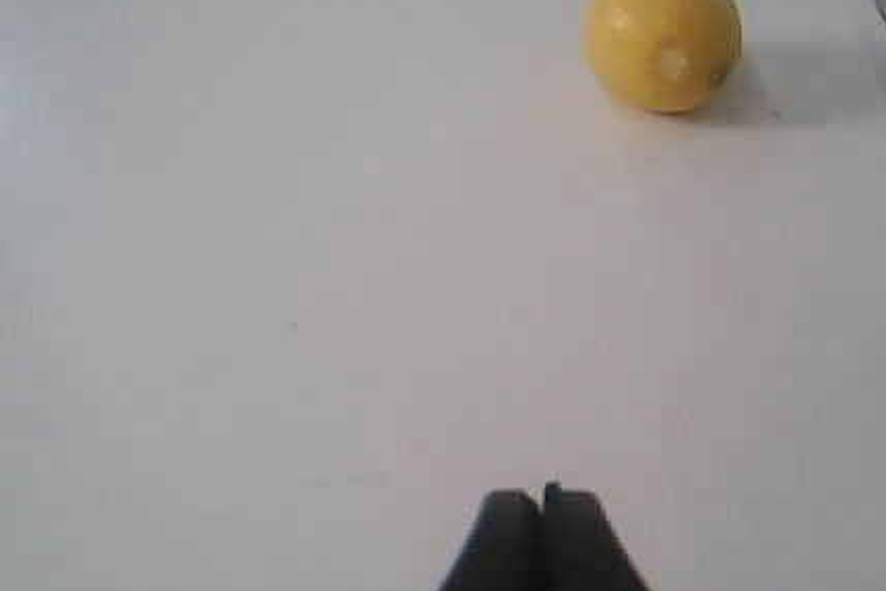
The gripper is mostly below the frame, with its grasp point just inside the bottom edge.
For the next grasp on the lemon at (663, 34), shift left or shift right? right
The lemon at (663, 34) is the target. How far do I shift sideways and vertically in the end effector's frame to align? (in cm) right 4.8, up 3.1
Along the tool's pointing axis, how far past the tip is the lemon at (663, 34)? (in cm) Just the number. 27.1
